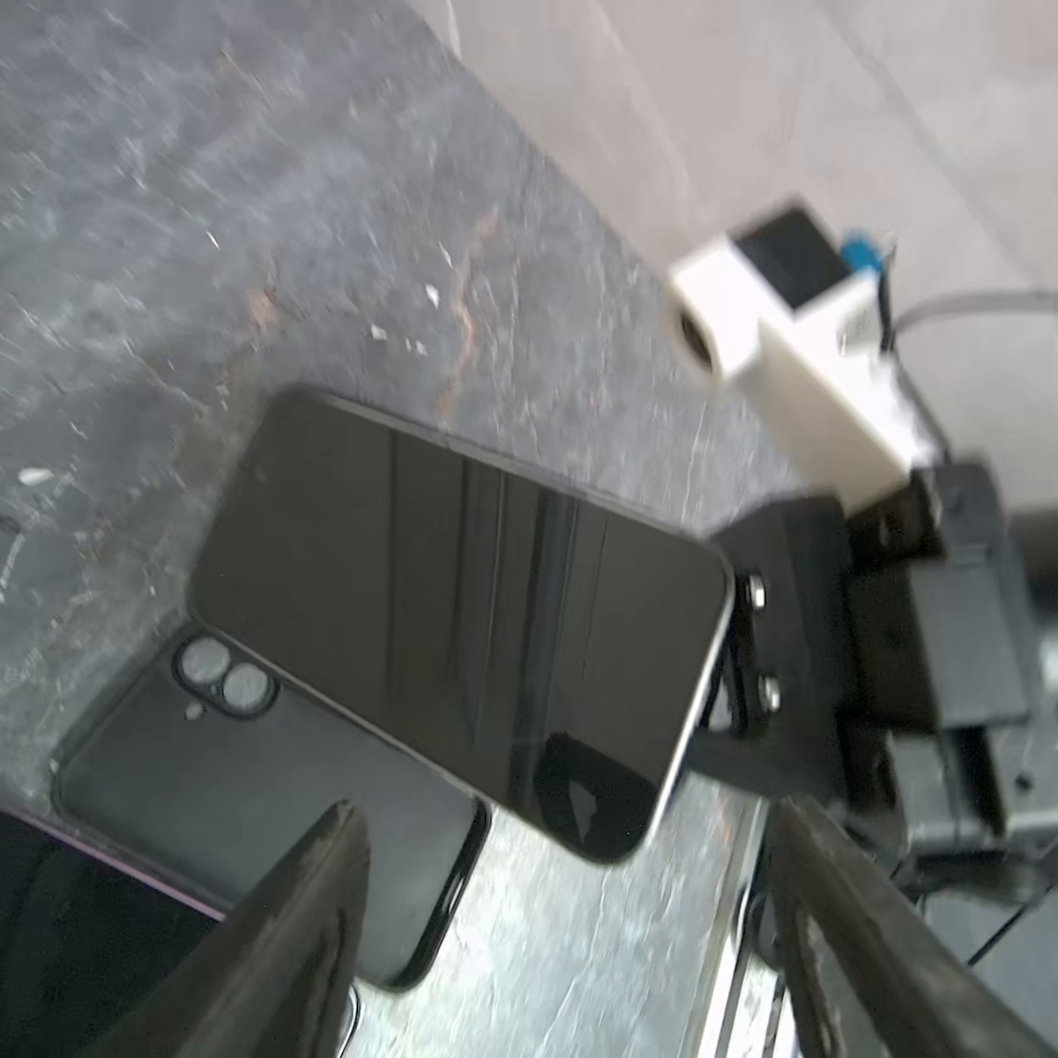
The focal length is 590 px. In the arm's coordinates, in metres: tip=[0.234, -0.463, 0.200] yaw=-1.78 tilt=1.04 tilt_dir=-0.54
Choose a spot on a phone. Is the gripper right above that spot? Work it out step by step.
Phone: at (499, 619)
Spot straight below the gripper: (337, 844)
Gap right in the image: about 0.003 m
Gap up in the image: about 0.047 m
Image right, in the arm's axes = (cos(yaw), sin(yaw)) = (cos(-1.78), sin(-1.78)) = (-0.208, -0.978)
Image up, in the arm's axes = (-sin(yaw), cos(yaw)) = (0.978, -0.208)
Move = gap right * image right + gap up * image up = 0.003 * (-0.208, -0.978) + 0.047 * (0.978, -0.208) = (0.045, -0.013) m
New position = tip + move = (0.234, -0.463) + (0.045, -0.013) = (0.279, -0.476) m
Distance to move = sqrt(0.045^2 + (-0.013)^2) = 0.047 m
Lined up (within 0.02 m)? 0.047 >= 0.02, so no
